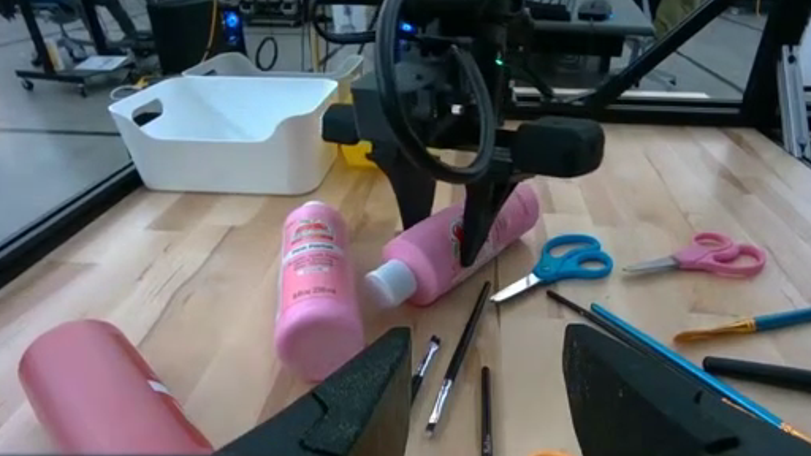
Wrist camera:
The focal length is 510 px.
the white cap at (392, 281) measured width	30mm.
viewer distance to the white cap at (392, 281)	329mm.
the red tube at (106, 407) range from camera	213mm.
